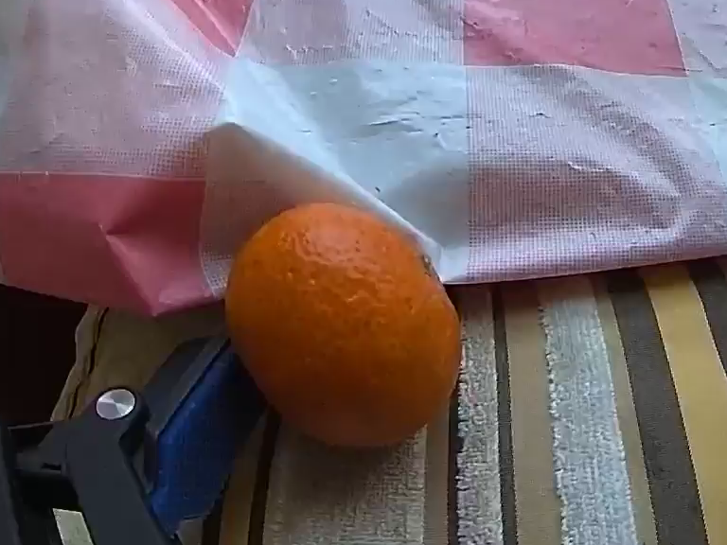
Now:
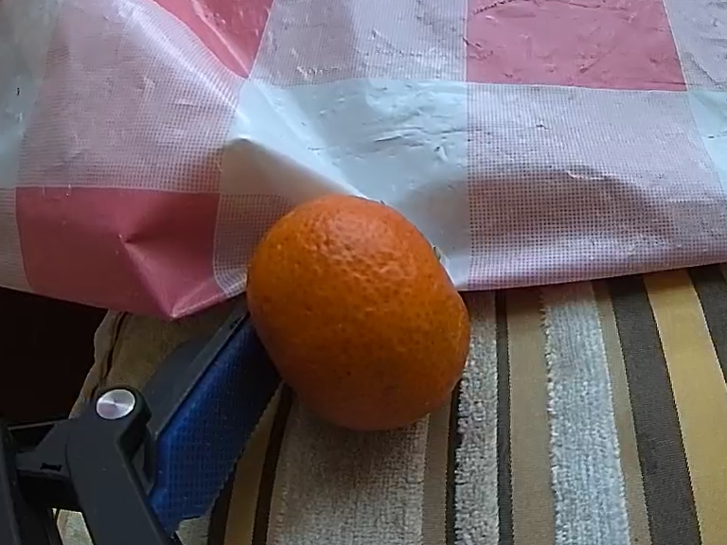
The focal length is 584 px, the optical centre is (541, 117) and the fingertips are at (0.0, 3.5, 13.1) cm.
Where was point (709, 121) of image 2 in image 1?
[710, 109]
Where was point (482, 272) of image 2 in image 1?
[481, 264]
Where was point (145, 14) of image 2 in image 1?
out of view
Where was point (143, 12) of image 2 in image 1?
out of view
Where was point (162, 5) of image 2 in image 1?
out of view
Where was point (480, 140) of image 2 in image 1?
[480, 127]
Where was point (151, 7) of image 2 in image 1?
out of view
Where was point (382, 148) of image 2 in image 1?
[378, 132]
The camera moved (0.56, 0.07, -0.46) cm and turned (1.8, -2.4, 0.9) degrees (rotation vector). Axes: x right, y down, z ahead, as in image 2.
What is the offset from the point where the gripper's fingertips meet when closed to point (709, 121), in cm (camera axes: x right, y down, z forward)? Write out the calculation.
In image 1: (710, 109)
Lens distortion: small
With the camera's turn undone = (710, 109) rotated by (-1.8, 2.4, -0.9) degrees = (737, 124)
Parallax in x = 737 - 709 = 28 px
Pixels from centre = 737 - 541 = 196 px
Depth = (focal length * move right - pixels from centre * move ahead) / parallax = (584 * 0.56 - 196 * (-0.46)) / 28 = (327.04 - (-90.16)) / 28 = 417.2 / 28 = 14.9 cm
Right of the camera = (x - centre x) * depth / focal length = (709 - 541) * 14.9 / 584 = 4.3 cm
Down from the camera = (y - centre y) * depth / focal length = (121 - 117) * 14.9 / 584 = 0.1 cm
From the fingertips = (right, down, depth) - fingertips = (4.3, 0.1, 14.9) - (0.0, 3.5, 13.1) = (4.3, -3.4, 1.8) cm
Between the fingers? no
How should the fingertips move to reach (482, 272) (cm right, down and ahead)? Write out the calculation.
In image 1: (481, 264)
Lens distortion: small
With the camera's turn undone = (481, 264) rotated by (-1.8, 2.4, -0.9) degrees = (508, 284)
Parallax in x = 508 - 482 = 26 px
Pixels from centre = 508 - 541 = -33 px
Depth = (focal length * move right - pixels from centre * move ahead) / parallax = (584 * 0.56 - (-33) * (-0.46)) / 26 = (327.04 - 15.18) / 26 = 311.86 / 26 = 12.0 cm
Right of the camera = (x - centre x) * depth / focal length = (482 - 541) * 12.0 / 584 = -1.2 cm
Down from the camera = (y - centre y) * depth / focal length = (272 - 117) * 12.0 / 584 = 3.2 cm
From the fingertips = (right, down, depth) - fingertips = (-1.2, 3.2, 12.0) - (0.0, 3.5, 13.1) = (-1.2, -0.3, -1.1) cm
Between the fingers? yes
